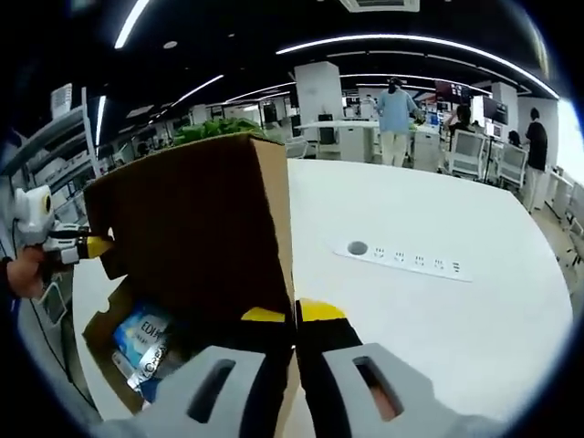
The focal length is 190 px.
How far away from the viewer does the table @ (438,318) sit (metres)?
The table @ (438,318) sits about 0.19 m away.
Which one is farther, camera-wise: the spot at (297,72) or the white power strip @ (406,260)?
The spot at (297,72) sits farther back.
Is the spot at (343,140) set back farther from the camera than the spot at (408,246)?
Yes.
Depth to the spot at (158,109), please. (Unit: metres)
Depth: 4.14 m.
Along the viewing direction, how far away is the spot at (276,97) (metres)?
It's 4.96 m away.
